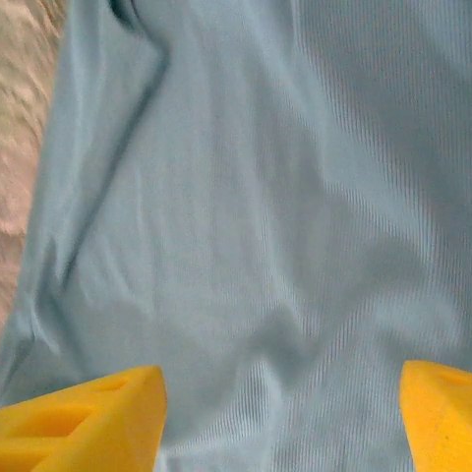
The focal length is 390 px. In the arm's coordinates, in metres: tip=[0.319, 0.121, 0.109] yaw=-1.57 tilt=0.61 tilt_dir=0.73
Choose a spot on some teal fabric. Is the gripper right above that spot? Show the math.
Teal fabric: at (293, 196)
Where the gripper would land: (367, 311)
Offset right in the picture ≈ -0.035 m
Offset up in the picture ≈ 0.055 m
Picture right, in the arm's axes = (cos(yaw), sin(yaw)) = (cos(-1.57), sin(-1.57)) = (0.001, -1.000)
Picture up, in the arm's axes = (-sin(yaw), cos(yaw)) = (1.000, 0.001)
Move = offset right × picture right + offset up × picture up = -0.035 × (0.001, -1.000) + 0.055 × (1.000, 0.001) = (0.055, 0.035) m
Goal = tip + move = (0.319, 0.121) + (0.055, 0.035) = (0.374, 0.156) m
Distance to move = √(0.055² + 0.035²) = 0.065 m
Lined up (within 0.02 m)? 0.065 ≥ 0.02, so no
